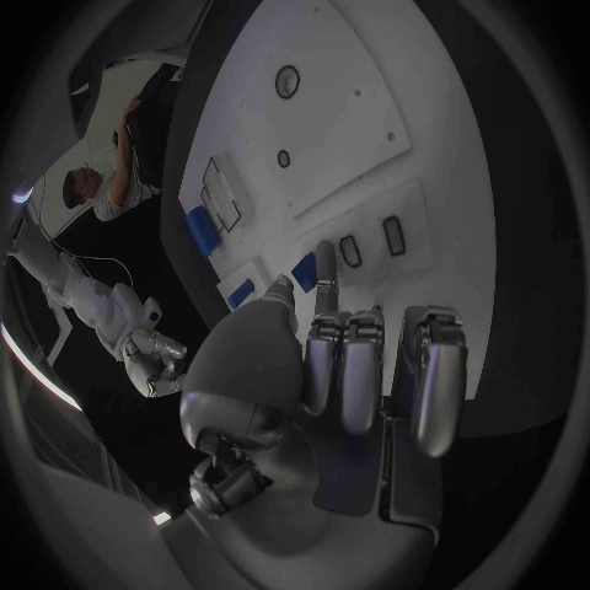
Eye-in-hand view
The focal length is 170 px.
[request] How far away from the viewer does the small blue peg at column 304, row 272 sit, in cm? A rough figure will do. Answer in JSON.
[reply] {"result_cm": 14}
[request] What is the depth value of the spot at column 401, row 288, in cm? A rough figure will do. Answer in JSON.
[reply] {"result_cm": 13}
[request] From the camera, how far is the spot at column 349, row 181, in cm? A rough figure will do. Answer in JSON.
[reply] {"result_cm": 11}
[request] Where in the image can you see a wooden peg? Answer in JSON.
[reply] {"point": null}
